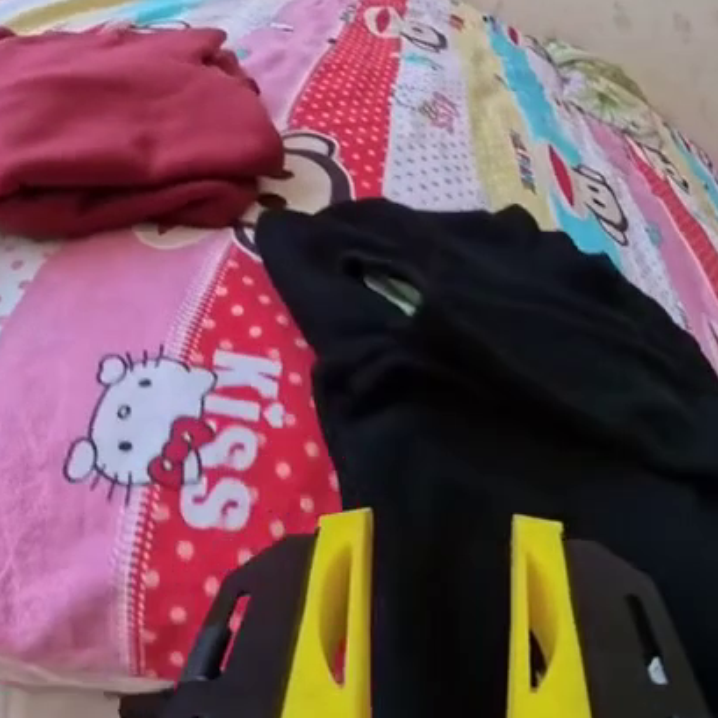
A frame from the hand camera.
Operator: Which one's further back, the surface at x=387, y=148 or the surface at x=524, y=294? Format: JSON
Robot: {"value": "surface at x=387, y=148"}
Operator: Along the optical axis, what's the offset from the surface at x=297, y=248 to the surface at x=327, y=206, in mm? Format: JSON
Robot: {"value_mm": 62}
Operator: Which one's nearer, the surface at x=230, y=430 or the surface at x=524, y=281? Format: JSON
Robot: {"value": "surface at x=230, y=430"}
